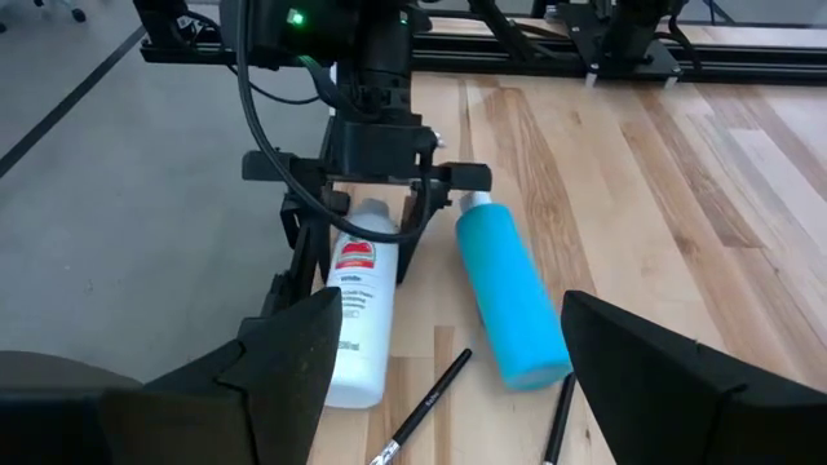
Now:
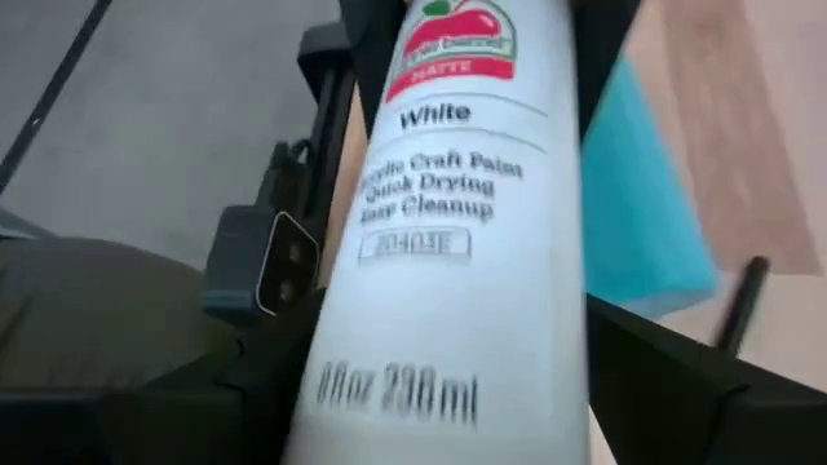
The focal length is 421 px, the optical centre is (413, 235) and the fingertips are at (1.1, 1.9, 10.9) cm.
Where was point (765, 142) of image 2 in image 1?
[583, 282]
